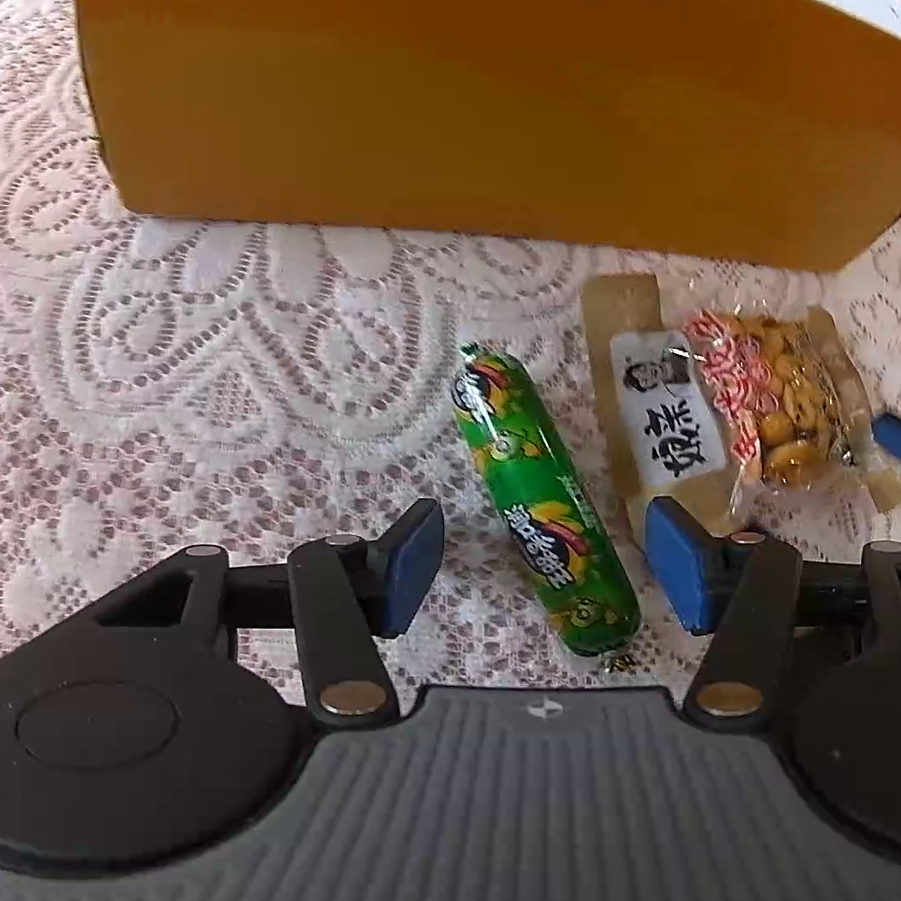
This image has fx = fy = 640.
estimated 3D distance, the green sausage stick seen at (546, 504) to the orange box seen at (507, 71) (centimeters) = 11.1
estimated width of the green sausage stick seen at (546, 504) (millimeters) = 22
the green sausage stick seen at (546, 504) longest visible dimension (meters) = 0.091
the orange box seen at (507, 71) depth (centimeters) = 15.5
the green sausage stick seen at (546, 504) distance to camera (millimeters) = 156
